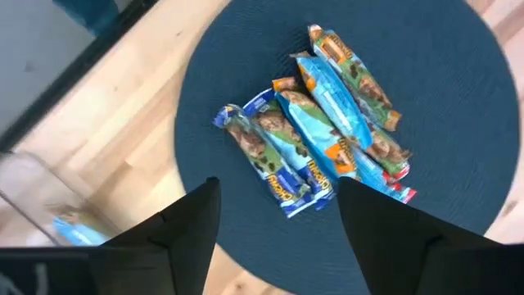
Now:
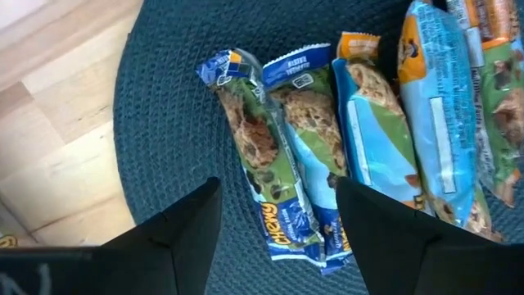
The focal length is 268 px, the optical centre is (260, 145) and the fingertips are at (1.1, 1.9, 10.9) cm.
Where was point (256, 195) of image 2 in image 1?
[263, 174]
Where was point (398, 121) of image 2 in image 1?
[314, 108]
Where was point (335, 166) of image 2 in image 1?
[296, 142]
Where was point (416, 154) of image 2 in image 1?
[329, 120]
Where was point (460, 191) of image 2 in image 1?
[354, 127]
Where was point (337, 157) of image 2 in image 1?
[295, 137]
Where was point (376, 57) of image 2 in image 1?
[294, 85]
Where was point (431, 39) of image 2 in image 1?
[311, 69]
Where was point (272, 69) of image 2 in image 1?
[247, 108]
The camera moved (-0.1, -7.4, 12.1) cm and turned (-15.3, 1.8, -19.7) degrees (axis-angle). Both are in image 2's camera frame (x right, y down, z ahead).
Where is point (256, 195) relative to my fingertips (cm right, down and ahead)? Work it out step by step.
Same point in image 1: (263, 174)
Lens distortion: small
Corrected for the turn = (263, 174) rotated by (15.3, -1.8, 19.7) degrees = (257, 101)
Parallax in y = 101 - 195 = -94 px
Pixels from centre = 101 - 145 = -44 px
Depth = (focal length * move down - pixels from centre * move ahead) / parallax = (268 * (-7.4) - (-44) * 12.1) / (-94) = (-1983.2 - (-532.4)) / (-94) = -1450.8 / (-94) = 15.4 cm
Right of the camera = (x - centre x) * depth / focal length = (256 - 260) * 15.4 / 268 = -0.2 cm
Down from the camera = (y - centre y) * depth / focal length = (195 - 145) * 15.4 / 268 = 2.9 cm
Offset = (right, down, depth) - fingertips = (-0.2, 2.9, 15.4) - (1.1, 1.9, 10.9) = (-1.3, 1.0, 4.5) cm
Between the fingers? no
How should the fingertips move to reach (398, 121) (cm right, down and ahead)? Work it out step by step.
Same point in image 1: (314, 108)
Lens distortion: small
Corrected for the turn = (314, 108) rotated by (15.3, -1.8, 19.7) degrees = (331, 53)
Parallax in y = 53 - 121 = -68 px
Pixels from centre = 53 - 145 = -92 px
Depth = (focal length * move down - pixels from centre * move ahead) / parallax = (268 * (-7.4) - (-92) * 12.1) / (-68) = (-1983.2 - (-1113.2)) / (-68) = -870 / (-68) = 12.8 cm
Right of the camera = (x - centre x) * depth / focal length = (398 - 260) * 12.8 / 268 = 6.6 cm
Down from the camera = (y - centre y) * depth / focal length = (121 - 145) * 12.8 / 268 = -1.1 cm
Offset = (right, down, depth) - fingertips = (6.6, -1.1, 12.8) - (1.1, 1.9, 10.9) = (5.5, -3.0, 1.9) cm
Between the fingers? no
